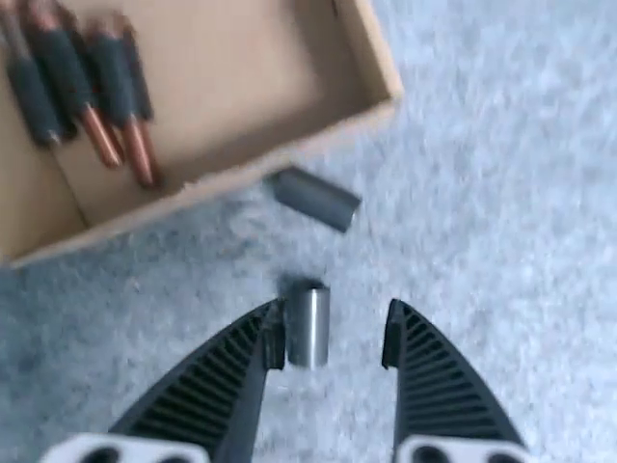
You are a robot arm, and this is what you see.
Along the camera's viewing axis, the sleeve at column 309, row 327 is 7in out.
The camera depth at the spot at pixel column 69, row 429 is 8in.
The straight-line distance between the sleeve at column 309, row 327 and the spot at pixel column 199, row 289 is 2in.
By my estimate, the spot at pixel column 199, row 289 is 8in from the camera.
Looking through the camera, the spot at pixel column 352, row 72 is about 7in away.
The spot at pixel column 572, row 389 appears at a camera distance of 7in.
The spot at pixel column 572, row 389 and the spot at pixel column 308, row 170 are 6in apart.
